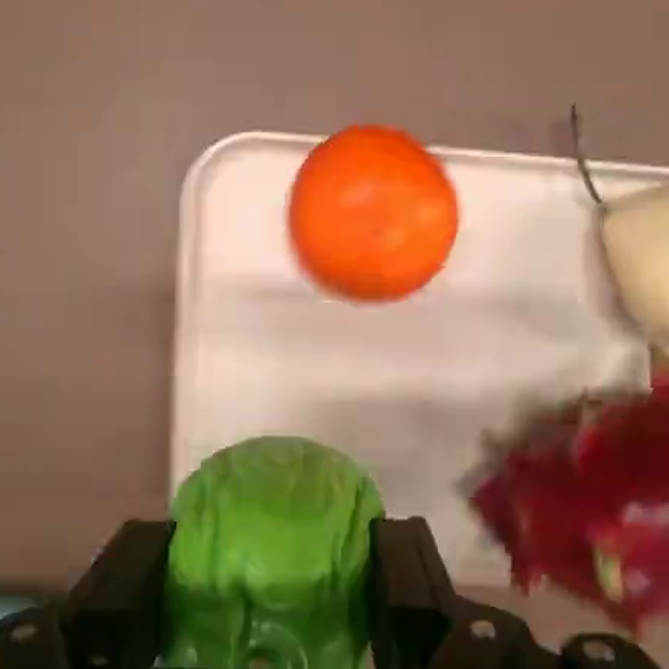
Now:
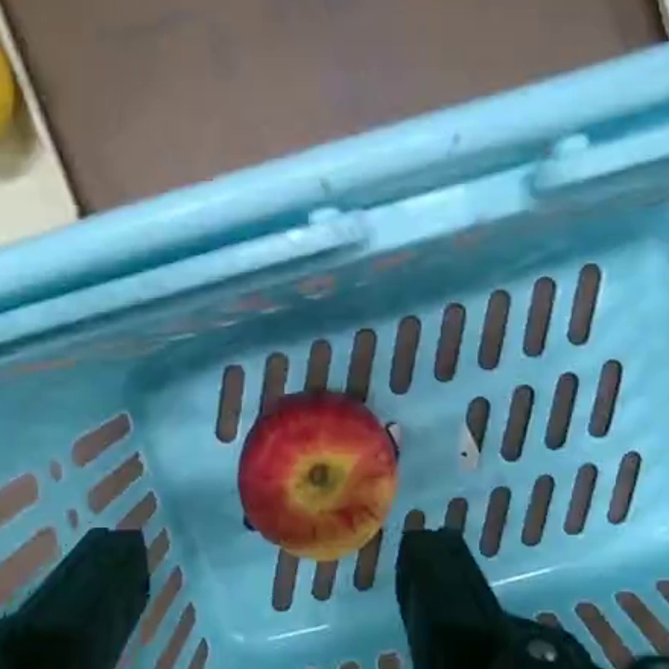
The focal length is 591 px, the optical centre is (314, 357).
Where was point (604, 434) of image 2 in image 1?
out of view
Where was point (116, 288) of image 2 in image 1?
out of view
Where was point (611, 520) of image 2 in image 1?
out of view
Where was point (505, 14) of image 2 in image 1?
[66, 431]
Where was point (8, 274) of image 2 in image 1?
out of view
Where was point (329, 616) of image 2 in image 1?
out of view
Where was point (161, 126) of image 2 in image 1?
out of view
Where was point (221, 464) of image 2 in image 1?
out of view
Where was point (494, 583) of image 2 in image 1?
out of view
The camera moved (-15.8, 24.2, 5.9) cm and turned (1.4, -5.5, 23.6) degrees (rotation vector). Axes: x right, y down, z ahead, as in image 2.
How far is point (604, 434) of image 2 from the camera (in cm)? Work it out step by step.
Same point in image 1: out of view, so can't triangulate
Depth by eye ≈ 28.5 cm
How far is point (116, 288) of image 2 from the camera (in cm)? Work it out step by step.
Same point in image 1: out of view, so can't triangulate
Depth by eye ≈ 10.3 cm
